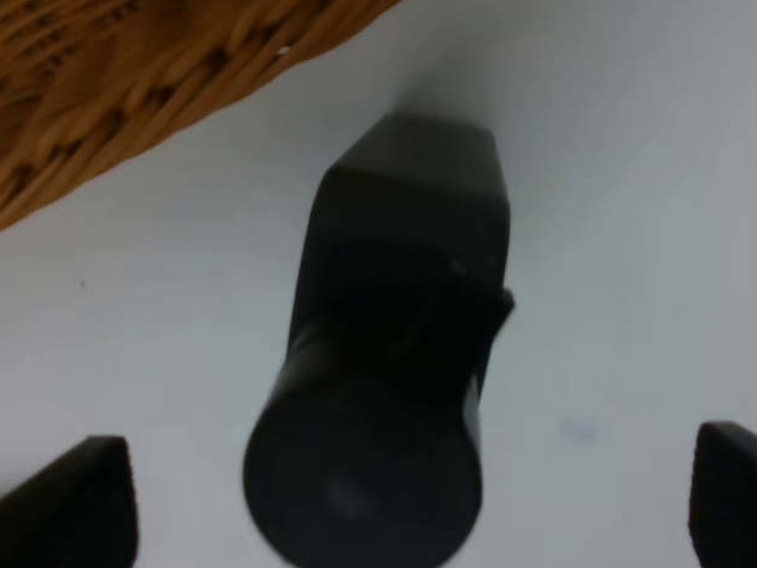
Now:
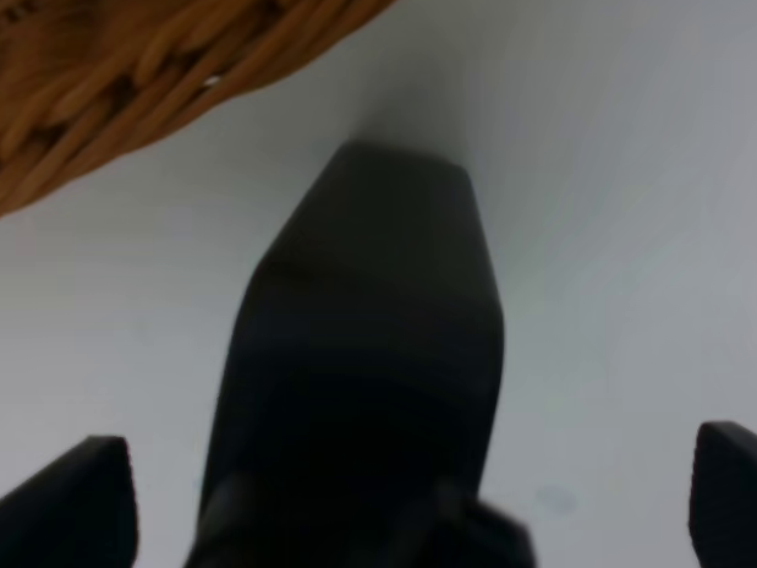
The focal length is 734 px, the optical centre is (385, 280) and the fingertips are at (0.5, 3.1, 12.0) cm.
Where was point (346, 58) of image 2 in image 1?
[387, 41]
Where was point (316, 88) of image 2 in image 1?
[361, 68]
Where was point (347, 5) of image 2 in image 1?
out of view
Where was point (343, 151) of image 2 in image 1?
[385, 119]
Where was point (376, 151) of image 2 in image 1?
[415, 119]
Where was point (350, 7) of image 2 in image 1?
out of view
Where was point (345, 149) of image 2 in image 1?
[389, 116]
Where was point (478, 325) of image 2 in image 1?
[490, 213]
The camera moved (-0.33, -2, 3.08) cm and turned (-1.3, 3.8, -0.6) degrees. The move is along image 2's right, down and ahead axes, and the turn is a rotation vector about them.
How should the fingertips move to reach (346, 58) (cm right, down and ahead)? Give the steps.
In image 1: (387, 41)
Lens distortion: small
Without the rotation = (387, 41) rotated by (1.3, -3.8, 0.6) degrees = (341, 22)
Shift in y = 22 - 58 = -36 px
Pixels from centre = 22 - 280 = -258 px
Depth = (focal length * move down - pixels from centre * move ahead) / shift = (734 * (-2) - (-258) * 3.08) / (-36) = (-1468 - (-794.64)) / (-36) = -673.36 / (-36) = 18.7 cm
Right of the camera = (x - centre x) * depth / focal length = (346 - 385) * 18.7 / 734 = -1.0 cm
Down from the camera = (y - centre y) * depth / focal length = (58 - 280) * 18.7 / 734 = -5.7 cm
Offset = (right, down, depth) - fingertips = (-1.0, -5.7, 18.7) - (0.5, 3.1, 12.0) = (-1.5, -8.8, 6.7) cm
If I closed now, would that point be between the fingertips? no
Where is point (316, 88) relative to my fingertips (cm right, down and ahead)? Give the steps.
In image 1: (361, 68)
Lens distortion: small
Without the rotation = (361, 68) rotated by (1.3, -3.8, 0.6) degrees = (314, 48)
Shift in y = 48 - 88 = -40 px
Pixels from centre = 48 - 280 = -232 px
Depth = (focal length * move down - pixels from centre * move ahead) / shift = (734 * (-2) - (-232) * 3.08) / (-40) = (-1468 - (-714.56)) / (-40) = -753.44 / (-40) = 18.8 cm
Right of the camera = (x - centre x) * depth / focal length = (316 - 385) * 18.8 / 734 = -1.8 cm
Down from the camera = (y - centre y) * depth / focal length = (88 - 280) * 18.8 / 734 = -4.9 cm
Offset = (right, down, depth) - fingertips = (-1.8, -4.9, 18.8) - (0.5, 3.1, 12.0) = (-2.3, -8.0, 6.8) cm
If I closed now, would that point be between the fingertips? no
